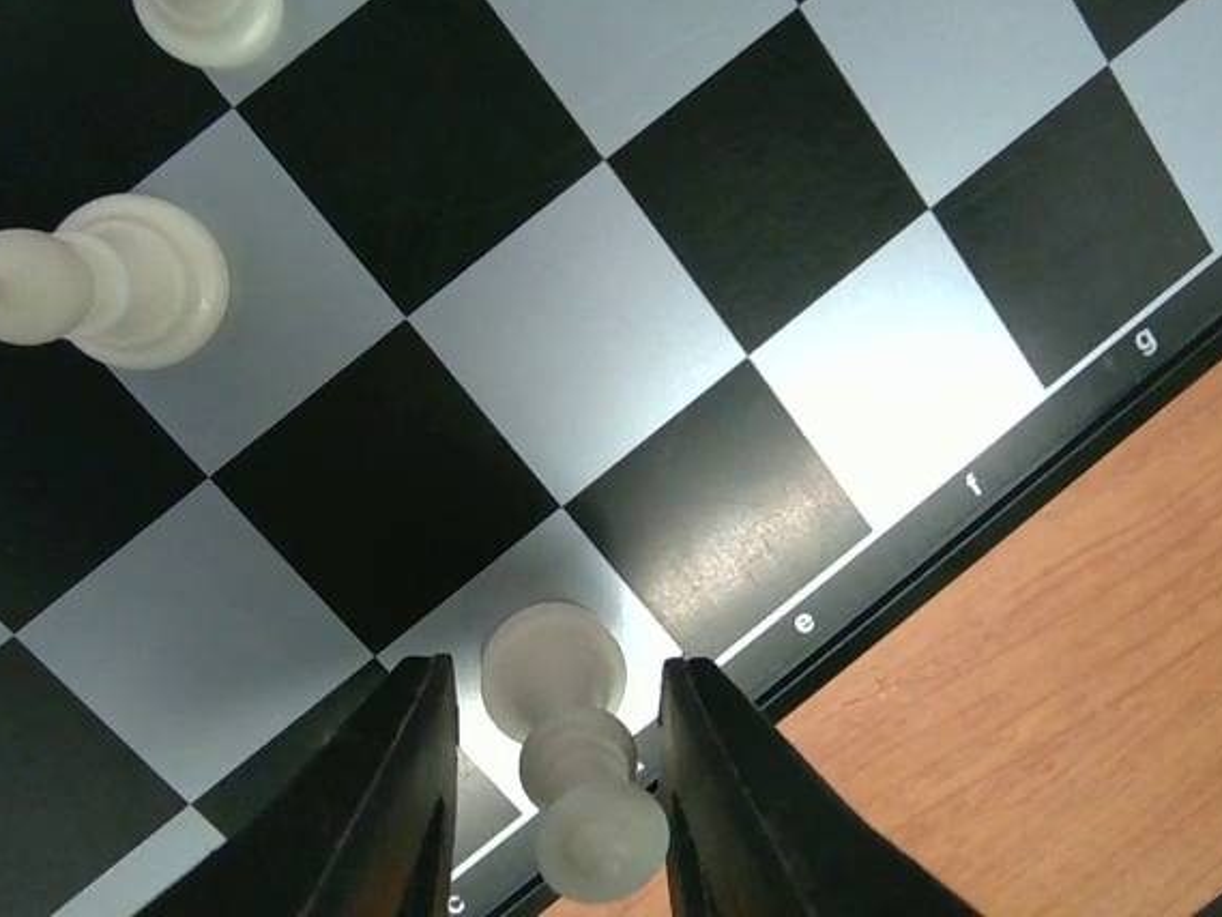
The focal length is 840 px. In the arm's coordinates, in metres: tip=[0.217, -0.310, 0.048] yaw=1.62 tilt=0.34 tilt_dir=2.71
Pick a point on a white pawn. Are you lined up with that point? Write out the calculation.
White pawn: at (550, 664)
Where the gripper would land: (561, 708)
Gap right in the image ≈ 0.000 m
Gap up in the image ≈ 0.002 m
Image right, in the arm's axes = (cos(yaw), sin(yaw)) = (cos(1.62), sin(1.62)) = (-0.049, 0.999)
Image up, in the arm's axes = (-sin(yaw), cos(yaw)) = (-0.999, -0.049)
Move = gap right * image right + gap up * image up = 0.000 * (-0.049, 0.999) + 0.002 * (-0.999, -0.049) = (-0.002, 0.000) m
Target = tip + move = (0.217, -0.310) + (-0.002, 0.000) = (0.215, -0.310) m
Distance to move = sqrt((-0.002)^2 + 0.000^2) = 0.002 m
Lined up (within 0.02 m)? 0.002 < 0.02, so yes
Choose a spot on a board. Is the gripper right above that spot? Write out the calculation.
Board: at (699, 241)
Where the gripper would land: (561, 708)
Gap right in the image ≈ 0.021 m
Gap up in the image ≈ 0.053 m
Image right, in the arm's axes = (cos(yaw), sin(yaw)) = (cos(1.62), sin(1.62)) = (-0.049, 0.999)
Image up, in the arm's axes = (-sin(yaw), cos(yaw)) = (-0.999, -0.049)
Move = gap right * image right + gap up * image up = 0.021 * (-0.049, 0.999) + 0.053 * (-0.999, -0.049) = (-0.054, 0.018) m
Target = tip + move = (0.217, -0.310) + (-0.054, 0.018) = (0.163, -0.292) m
Distance to move = sqrt((-0.054)^2 + 0.018^2) = 0.057 m
Lined up (within 0.02 m)? 0.057 >= 0.02, so no
